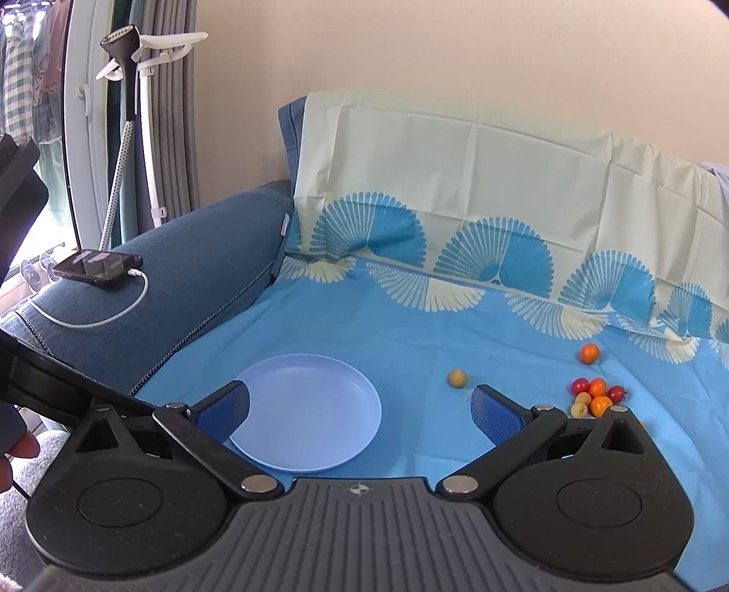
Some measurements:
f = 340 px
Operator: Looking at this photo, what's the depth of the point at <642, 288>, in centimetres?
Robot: Roughly 58.9cm.
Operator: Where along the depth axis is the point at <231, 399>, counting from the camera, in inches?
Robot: The camera is 4.4in from the point at <231, 399>.
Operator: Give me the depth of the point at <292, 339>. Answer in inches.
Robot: Its depth is about 21.6in.
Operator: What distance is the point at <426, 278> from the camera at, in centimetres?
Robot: Roughly 72.7cm from the viewpoint.
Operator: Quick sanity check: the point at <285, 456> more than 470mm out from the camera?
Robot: No
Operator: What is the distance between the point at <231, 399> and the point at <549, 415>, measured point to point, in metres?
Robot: My estimate is 0.104m.
